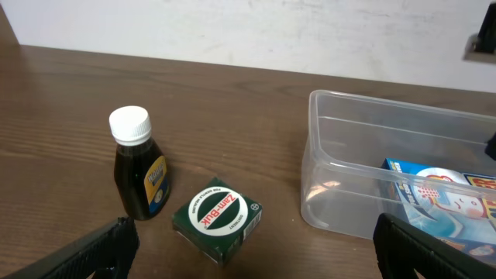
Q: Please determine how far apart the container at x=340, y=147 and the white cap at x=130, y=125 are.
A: 24.8 centimeters
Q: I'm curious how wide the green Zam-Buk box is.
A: 6.4 centimeters
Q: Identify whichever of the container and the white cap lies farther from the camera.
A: the container
